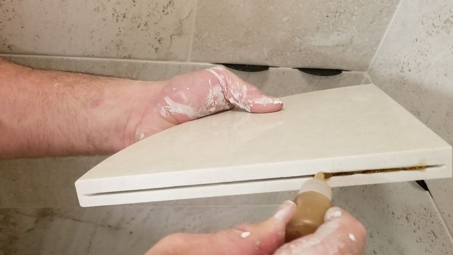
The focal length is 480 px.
The distance between the lens and the travertine shelf at <274, 152> is 28.0 centimetres.
